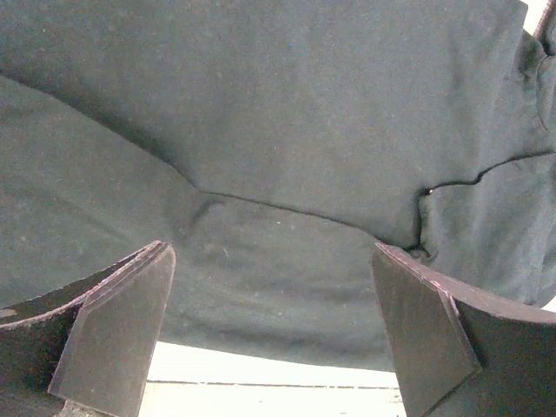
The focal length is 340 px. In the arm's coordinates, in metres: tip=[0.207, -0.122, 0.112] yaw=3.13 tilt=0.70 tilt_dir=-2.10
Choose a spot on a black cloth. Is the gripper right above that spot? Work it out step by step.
Black cloth: at (267, 136)
Spot straight below the gripper: (218, 200)
Offset right in the image ≈ 0.037 m
Offset up in the image ≈ 0.041 m
Image right, in the arm's axes = (cos(yaw), sin(yaw)) = (cos(3.13), sin(3.13)) = (-1.000, 0.012)
Image up, in the arm's axes = (-sin(yaw), cos(yaw)) = (-0.012, -1.000)
Move = offset right · image right + offset up · image up = 0.037 · (-1.000, 0.012) + 0.041 · (-0.012, -1.000) = (-0.037, -0.041) m
Goal = tip + move = (0.207, -0.122) + (-0.037, -0.041) = (0.170, -0.163) m
Length of the move = √((-0.037)² + (-0.041)²) = 0.055 m
Lined up (within 0.02 m)? 0.055 ≥ 0.02, so no
